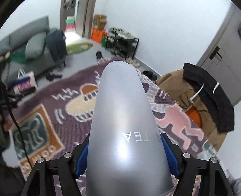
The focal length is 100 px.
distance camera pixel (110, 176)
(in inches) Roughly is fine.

2 inches

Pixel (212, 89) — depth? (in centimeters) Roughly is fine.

41 centimeters

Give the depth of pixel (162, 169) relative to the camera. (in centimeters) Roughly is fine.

6 centimeters

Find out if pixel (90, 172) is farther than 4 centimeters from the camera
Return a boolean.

true

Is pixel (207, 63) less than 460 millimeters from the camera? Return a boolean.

false

